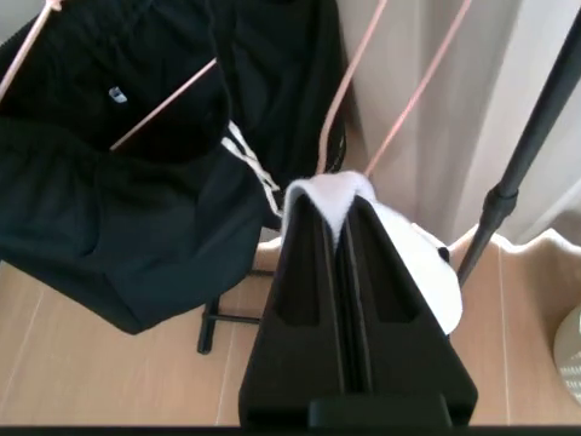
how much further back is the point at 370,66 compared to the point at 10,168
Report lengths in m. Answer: About 0.25 metres.
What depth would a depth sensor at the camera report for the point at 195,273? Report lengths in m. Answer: About 0.61 metres.
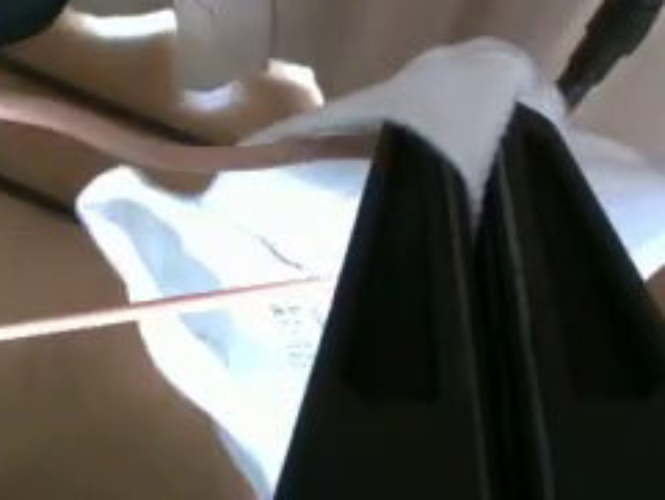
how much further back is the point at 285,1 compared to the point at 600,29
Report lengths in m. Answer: About 0.66 metres.
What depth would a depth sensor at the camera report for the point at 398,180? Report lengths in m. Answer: About 0.12 metres.
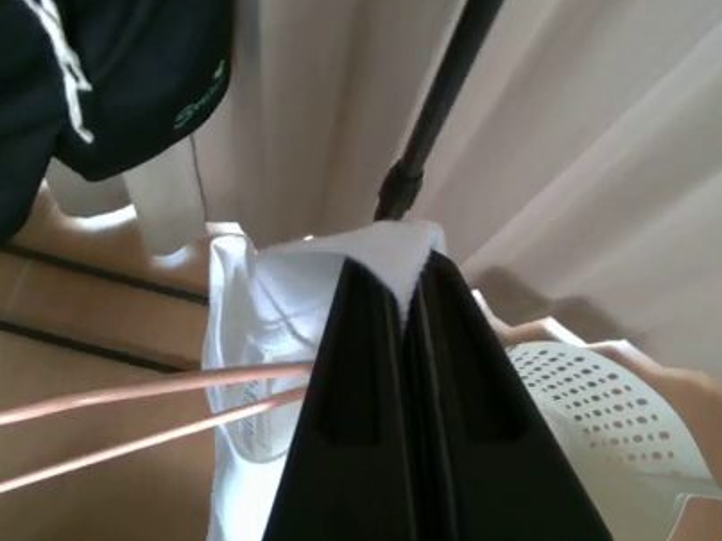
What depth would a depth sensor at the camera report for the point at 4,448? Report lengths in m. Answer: About 1.13 metres.
